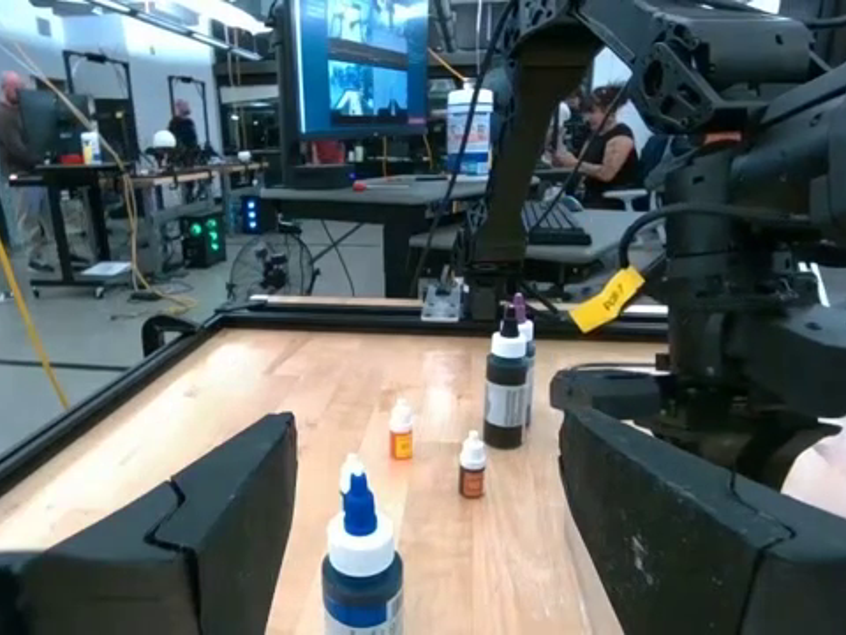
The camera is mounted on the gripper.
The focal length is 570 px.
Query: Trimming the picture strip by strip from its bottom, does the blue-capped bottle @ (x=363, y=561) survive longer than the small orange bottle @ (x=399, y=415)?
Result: No.
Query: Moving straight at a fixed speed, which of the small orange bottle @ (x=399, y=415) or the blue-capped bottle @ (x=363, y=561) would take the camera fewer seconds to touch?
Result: The blue-capped bottle.
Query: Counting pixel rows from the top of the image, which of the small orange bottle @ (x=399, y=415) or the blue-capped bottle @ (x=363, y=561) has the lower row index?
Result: The small orange bottle.
